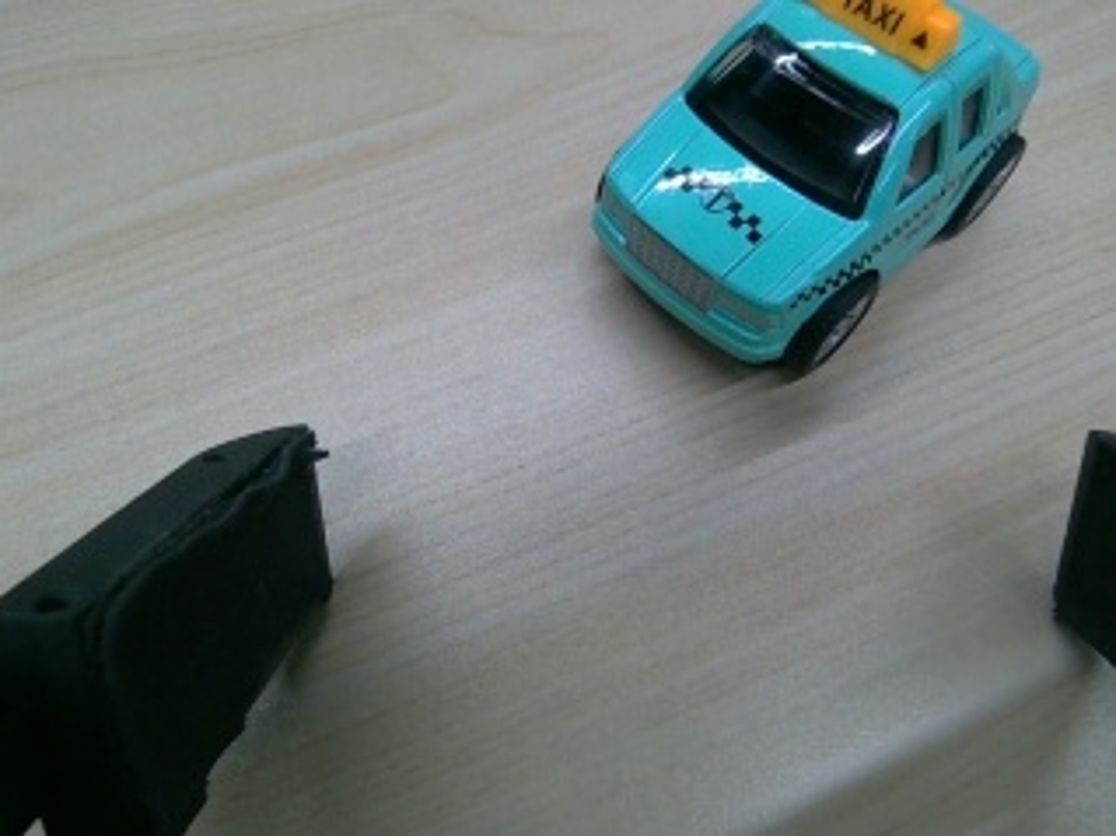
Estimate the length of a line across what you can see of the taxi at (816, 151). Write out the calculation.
Physical size ≈ 4.3 cm
Edge pixels: (713, 48), (916, 251)
Size in pixels = √((916 − 713)² + (251 − 48)²) = 287 px
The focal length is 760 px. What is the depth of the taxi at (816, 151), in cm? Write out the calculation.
Depth = focal length × physical size ÷ size in pixels = 760 × 4.3 ÷ 287 = 11.4 cm
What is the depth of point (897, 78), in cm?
10.3
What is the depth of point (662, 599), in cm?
10.1
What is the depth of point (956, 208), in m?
0.123
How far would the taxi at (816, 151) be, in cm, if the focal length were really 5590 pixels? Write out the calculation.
Depth = focal length × physical size ÷ size in pixels = 5590 × 4.3 ÷ 287 = 83.8 cm
